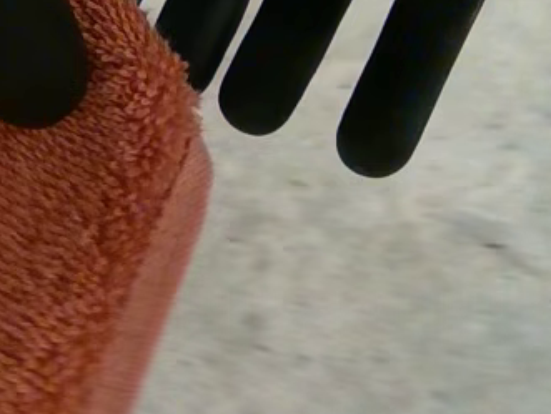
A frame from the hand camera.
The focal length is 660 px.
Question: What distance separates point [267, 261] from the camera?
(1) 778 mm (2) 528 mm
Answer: 2

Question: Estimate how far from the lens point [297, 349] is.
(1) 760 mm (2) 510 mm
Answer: 2

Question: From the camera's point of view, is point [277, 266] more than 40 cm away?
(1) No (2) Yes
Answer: 2

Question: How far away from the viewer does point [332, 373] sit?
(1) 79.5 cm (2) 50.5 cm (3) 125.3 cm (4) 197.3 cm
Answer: 2

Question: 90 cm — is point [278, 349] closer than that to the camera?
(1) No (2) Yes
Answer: 2

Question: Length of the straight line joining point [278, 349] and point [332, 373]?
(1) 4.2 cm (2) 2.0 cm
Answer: 1

